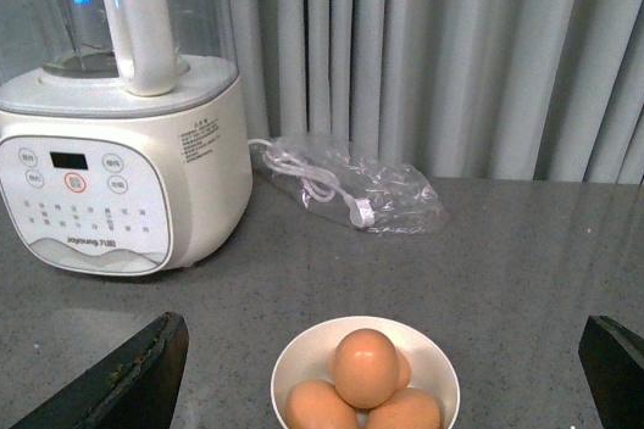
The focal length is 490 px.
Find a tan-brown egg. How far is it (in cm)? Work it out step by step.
Location: (364, 366)
Endpoints: (339, 394), (391, 342)
Apparent span = √((391 - 339)² + (394 - 342)²) = 74 px
True span ≈ 4.4 cm
Depth = focal length × true span / apparent span = 490 × 4.4 / 74 = 29.1 cm
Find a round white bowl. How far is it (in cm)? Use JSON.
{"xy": [301, 362], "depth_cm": 33.7}
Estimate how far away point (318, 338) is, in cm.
34.8
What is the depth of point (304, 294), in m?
0.453
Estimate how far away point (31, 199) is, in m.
0.409
